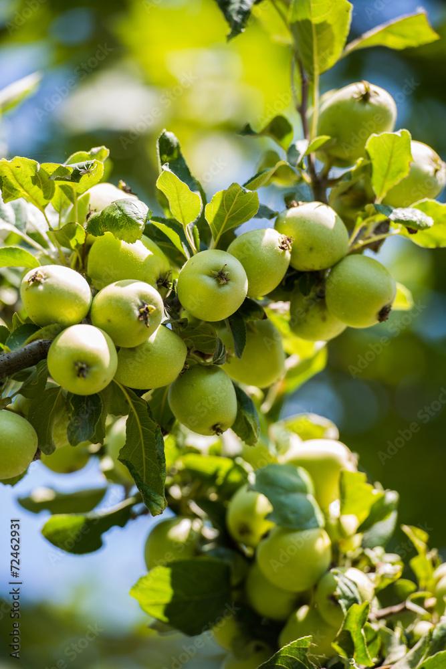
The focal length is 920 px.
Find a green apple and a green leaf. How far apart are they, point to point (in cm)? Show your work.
Green apple: pixel (128, 262), depth ≈ 49.6 cm
Green leaf: pixel (145, 453), depth ≈ 51.5 cm
Gap across the image ≈ 10.6 cm
Depth gap = 51.5 − 49.6 = 1.9 cm
Straight-line distance = √(gap across the image² + depth gap²) = √(10.6² + 1.9²) = 10.8 cm
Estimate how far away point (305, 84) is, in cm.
65.2
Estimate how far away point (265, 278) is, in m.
0.518
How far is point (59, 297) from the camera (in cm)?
46.6
